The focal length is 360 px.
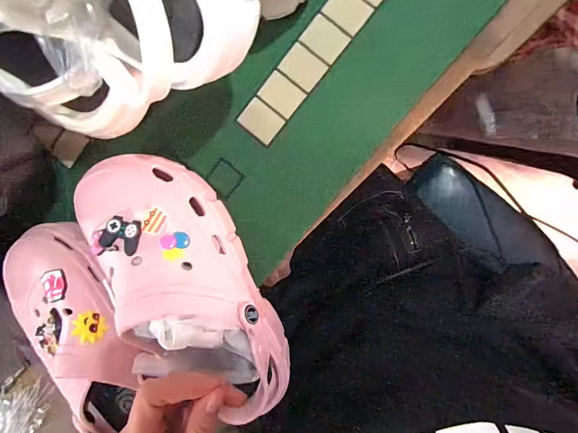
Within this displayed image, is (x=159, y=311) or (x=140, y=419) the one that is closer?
(x=140, y=419)

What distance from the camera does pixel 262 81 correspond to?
345mm

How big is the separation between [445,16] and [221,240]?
0.918 feet

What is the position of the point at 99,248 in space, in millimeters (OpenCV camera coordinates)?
(-154, 26, 275)

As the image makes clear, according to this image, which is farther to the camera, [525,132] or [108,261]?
[525,132]

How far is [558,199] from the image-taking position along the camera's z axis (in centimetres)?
105.3

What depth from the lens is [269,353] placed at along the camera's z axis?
0.29 meters

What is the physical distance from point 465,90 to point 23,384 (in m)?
1.07

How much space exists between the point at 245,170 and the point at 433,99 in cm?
18.6

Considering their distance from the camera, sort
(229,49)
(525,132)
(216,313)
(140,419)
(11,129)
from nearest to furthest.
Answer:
(140,419) → (229,49) → (216,313) → (11,129) → (525,132)

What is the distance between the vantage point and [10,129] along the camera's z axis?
1.009ft

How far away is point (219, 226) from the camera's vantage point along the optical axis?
12.26 inches

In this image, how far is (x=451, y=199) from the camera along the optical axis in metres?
0.56

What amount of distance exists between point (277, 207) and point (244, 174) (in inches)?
1.81

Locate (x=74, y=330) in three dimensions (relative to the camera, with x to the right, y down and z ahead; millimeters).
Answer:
(-175, 93, 273)

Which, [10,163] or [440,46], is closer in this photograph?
[10,163]

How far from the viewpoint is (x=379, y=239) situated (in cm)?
45.0

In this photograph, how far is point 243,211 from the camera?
355mm

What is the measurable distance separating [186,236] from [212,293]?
0.165 feet

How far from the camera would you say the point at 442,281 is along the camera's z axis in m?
0.41

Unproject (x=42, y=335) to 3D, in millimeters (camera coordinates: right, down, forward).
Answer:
(-228, 110, 307)

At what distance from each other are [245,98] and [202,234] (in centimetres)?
14.3

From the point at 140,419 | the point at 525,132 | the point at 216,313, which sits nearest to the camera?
the point at 140,419
